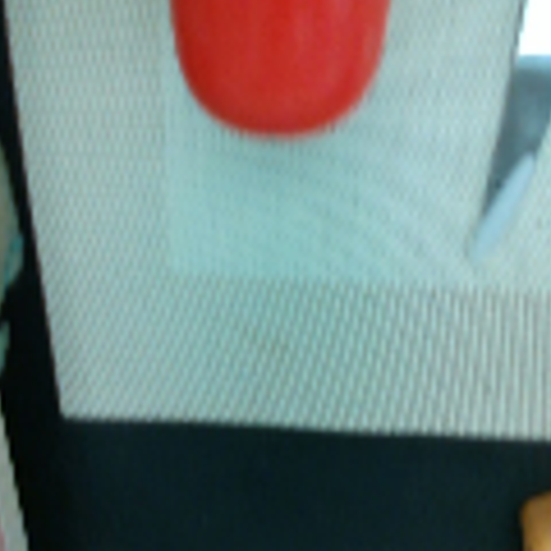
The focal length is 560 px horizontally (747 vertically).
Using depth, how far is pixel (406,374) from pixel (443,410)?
18 mm
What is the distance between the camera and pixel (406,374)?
196 mm
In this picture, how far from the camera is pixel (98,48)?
164 mm
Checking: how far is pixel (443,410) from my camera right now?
201 mm
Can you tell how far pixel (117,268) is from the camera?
185 mm
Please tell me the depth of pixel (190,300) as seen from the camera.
190 mm
